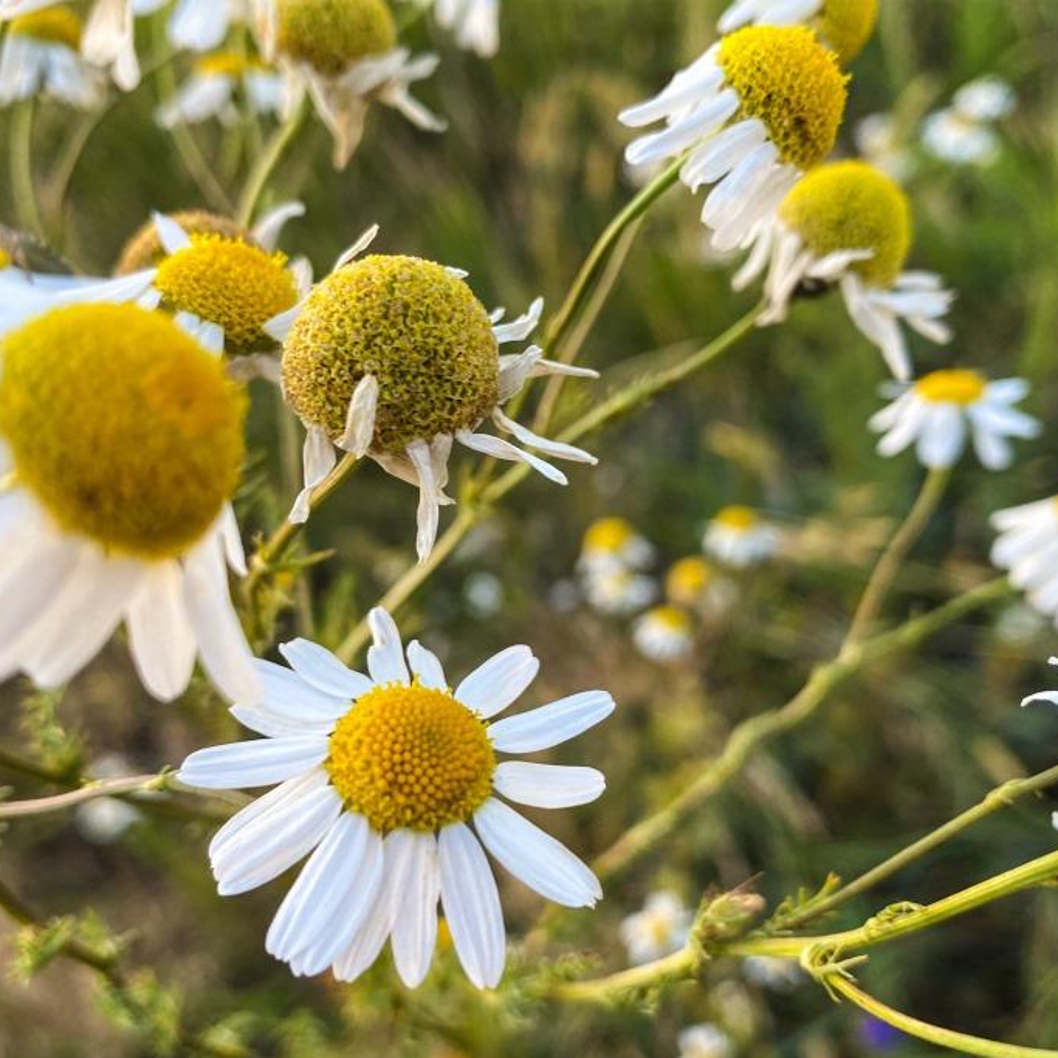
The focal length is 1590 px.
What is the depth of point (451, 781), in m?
0.110
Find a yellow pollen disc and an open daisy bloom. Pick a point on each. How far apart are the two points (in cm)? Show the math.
Yellow pollen disc: pixel (121, 425), depth ~ 8.1 cm
Open daisy bloom: pixel (31, 498), depth ~ 8.2 cm
Difference in the image plane ~ 0.6 cm
Depth difference = 8.2 - 8.1 = 0.1 cm
Total distance = sqrt(difference in the image plane**2 + depth difference**2) = sqrt(0.6**2 + 0.1**2) = 0.6 cm
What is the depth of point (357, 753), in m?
0.109
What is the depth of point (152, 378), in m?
0.082
